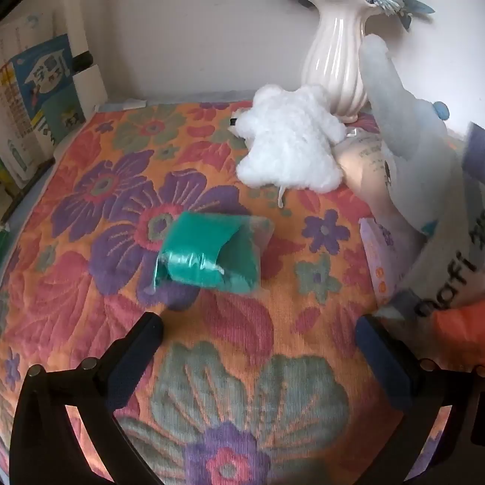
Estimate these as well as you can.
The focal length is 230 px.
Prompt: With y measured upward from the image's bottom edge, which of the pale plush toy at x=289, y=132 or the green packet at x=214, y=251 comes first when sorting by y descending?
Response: the pale plush toy

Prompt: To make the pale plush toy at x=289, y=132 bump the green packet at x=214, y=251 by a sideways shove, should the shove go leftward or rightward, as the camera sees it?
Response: leftward

